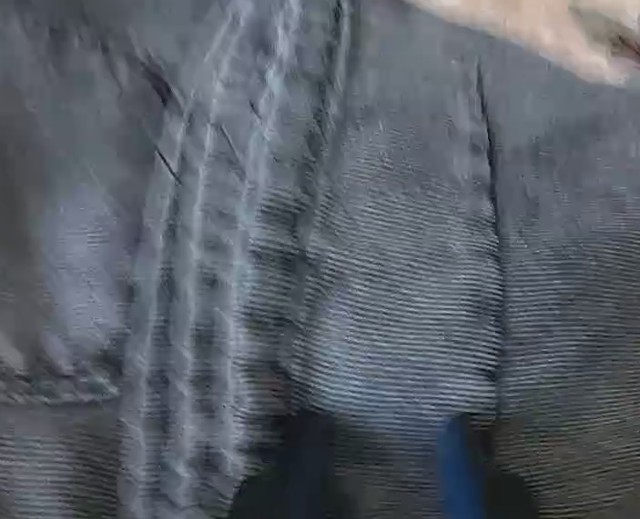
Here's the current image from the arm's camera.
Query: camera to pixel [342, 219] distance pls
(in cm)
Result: 12.5 centimetres
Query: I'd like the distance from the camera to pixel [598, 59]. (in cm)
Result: 22.9 centimetres
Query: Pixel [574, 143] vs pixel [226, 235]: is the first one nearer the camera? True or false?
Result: false
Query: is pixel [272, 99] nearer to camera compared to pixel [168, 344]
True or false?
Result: false
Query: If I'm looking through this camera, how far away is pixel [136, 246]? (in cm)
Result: 11.6 centimetres
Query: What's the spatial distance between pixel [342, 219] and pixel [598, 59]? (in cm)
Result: 18.4 centimetres
